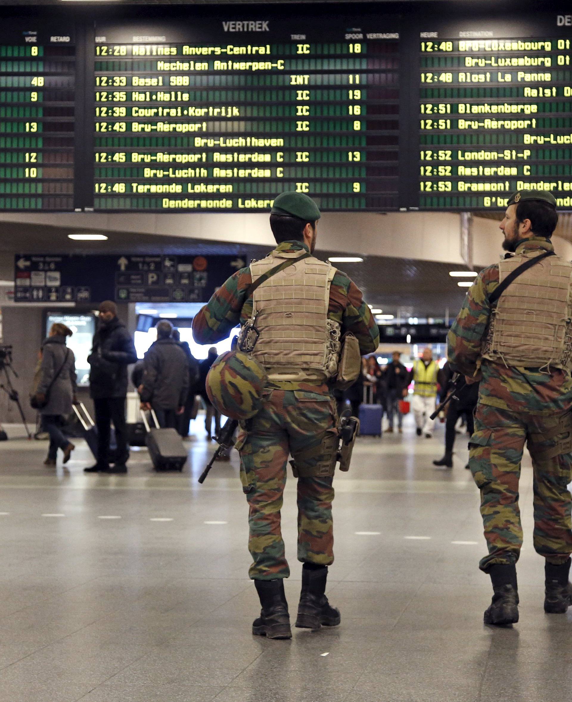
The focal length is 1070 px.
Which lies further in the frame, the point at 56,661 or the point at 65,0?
the point at 65,0

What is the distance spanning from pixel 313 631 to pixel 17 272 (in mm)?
12757

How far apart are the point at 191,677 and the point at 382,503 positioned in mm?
5529

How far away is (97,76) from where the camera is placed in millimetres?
9172

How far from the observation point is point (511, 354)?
462 cm

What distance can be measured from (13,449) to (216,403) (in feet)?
38.6

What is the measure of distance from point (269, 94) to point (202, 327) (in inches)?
199

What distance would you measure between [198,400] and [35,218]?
1506 cm

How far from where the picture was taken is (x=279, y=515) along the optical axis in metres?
4.37

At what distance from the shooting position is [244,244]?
14766 mm

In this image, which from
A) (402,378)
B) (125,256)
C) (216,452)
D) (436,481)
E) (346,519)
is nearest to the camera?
(216,452)

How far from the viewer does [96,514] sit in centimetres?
814

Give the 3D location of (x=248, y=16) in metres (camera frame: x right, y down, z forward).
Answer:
(-0.31, -2.81, 8.98)

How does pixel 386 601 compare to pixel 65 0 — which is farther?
pixel 65 0

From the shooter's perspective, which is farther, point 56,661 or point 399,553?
point 399,553

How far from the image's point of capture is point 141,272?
1602 centimetres

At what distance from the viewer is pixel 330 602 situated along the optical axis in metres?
4.96

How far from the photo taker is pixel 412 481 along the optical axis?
11062 millimetres

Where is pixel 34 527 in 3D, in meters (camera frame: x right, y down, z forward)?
(-1.75, 1.23, 7.43)

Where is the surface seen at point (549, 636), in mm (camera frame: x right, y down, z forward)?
(1054, 1140, 4266)

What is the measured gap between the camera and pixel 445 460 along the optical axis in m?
12.9

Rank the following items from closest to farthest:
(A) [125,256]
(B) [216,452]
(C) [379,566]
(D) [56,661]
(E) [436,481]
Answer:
(D) [56,661], (B) [216,452], (C) [379,566], (E) [436,481], (A) [125,256]

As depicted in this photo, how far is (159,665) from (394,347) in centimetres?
4593
